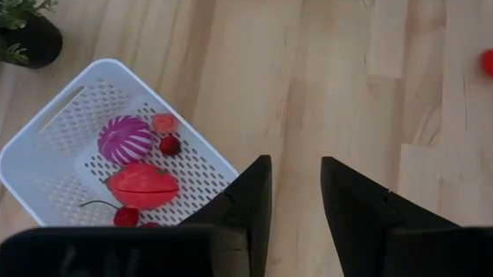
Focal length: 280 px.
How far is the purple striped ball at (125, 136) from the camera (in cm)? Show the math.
Actual span ≈ 5.2 cm
Edges: (125, 115), (125, 164)
Span in the image = 164 - 115 = 49 px
Distance = focal length * actual span / span in the image = 280 * 5.2 / 49 = 29.7 cm
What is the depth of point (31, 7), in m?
0.246
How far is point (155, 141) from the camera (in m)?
0.334
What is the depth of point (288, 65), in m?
0.351
